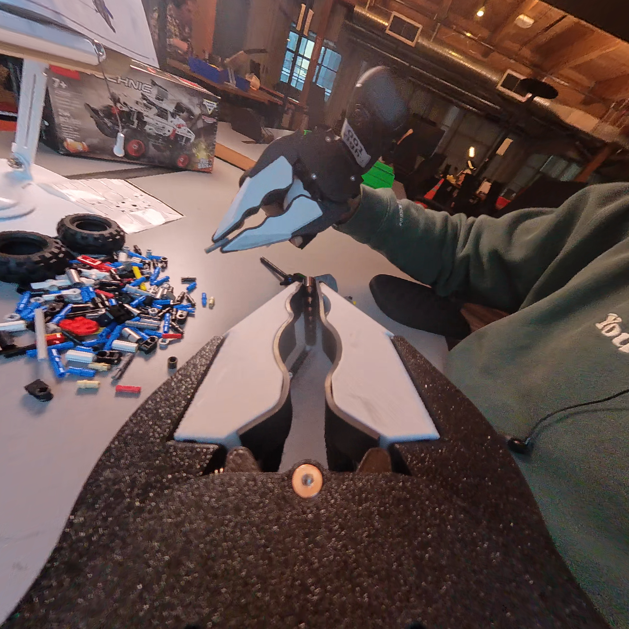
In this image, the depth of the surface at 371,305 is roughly 41.9 cm.
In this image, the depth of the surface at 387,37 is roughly 483.1 cm.
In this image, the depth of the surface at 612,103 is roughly 432.2 cm.
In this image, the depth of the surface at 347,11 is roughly 480.9 cm.
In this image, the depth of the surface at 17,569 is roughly 11.9 cm.
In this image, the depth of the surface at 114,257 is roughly 28.0 cm.
